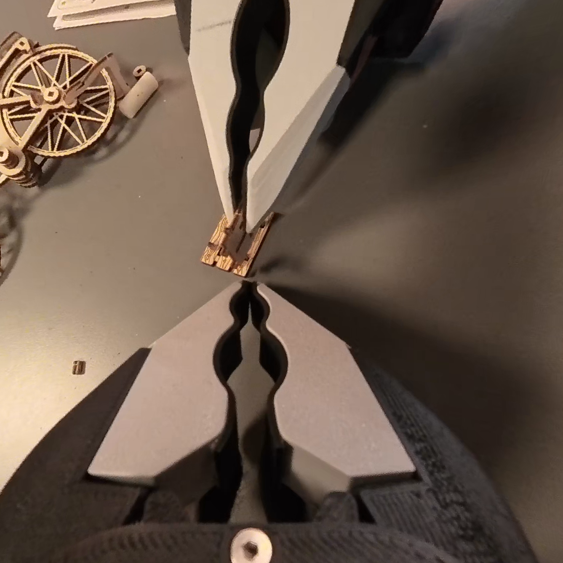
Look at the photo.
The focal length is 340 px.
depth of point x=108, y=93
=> 205 millimetres.
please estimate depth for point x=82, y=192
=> It's 199 millimetres away.
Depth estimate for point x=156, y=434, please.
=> 66 millimetres or so.
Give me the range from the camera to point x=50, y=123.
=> Looks like 199 millimetres.
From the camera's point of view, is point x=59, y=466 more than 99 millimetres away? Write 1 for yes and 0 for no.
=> 0
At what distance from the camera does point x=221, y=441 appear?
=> About 66 millimetres from the camera.
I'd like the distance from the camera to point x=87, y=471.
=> The camera is 58 millimetres from point x=87, y=471.
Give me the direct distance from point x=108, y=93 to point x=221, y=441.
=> ~218 millimetres
